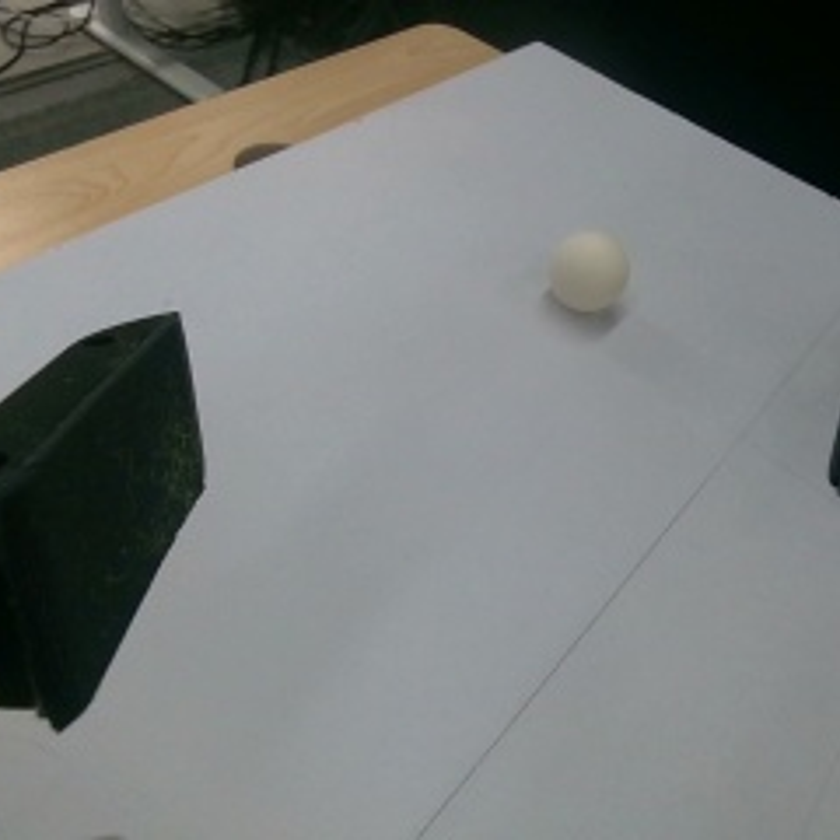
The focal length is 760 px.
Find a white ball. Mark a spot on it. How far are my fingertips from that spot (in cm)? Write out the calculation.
Where the fingertips would meet: pixel (501, 387), depth ≈ 10.8 cm
White ball: pixel (589, 260), depth ≈ 36.3 cm
Forward = object depth − fingertip depth = 36.3 − 10.8 = 25.5 cm
Right of the fingertips ≈ 5.3 cm
Down from the fingertips ≈ -7.2 cm
Distance = √(forward² + right² + down²) = √(25.5² + 5.3² + (-7.2)²) = 27.0 cm
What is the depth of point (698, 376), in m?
0.375
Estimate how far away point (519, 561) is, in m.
0.290
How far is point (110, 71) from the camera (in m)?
1.784
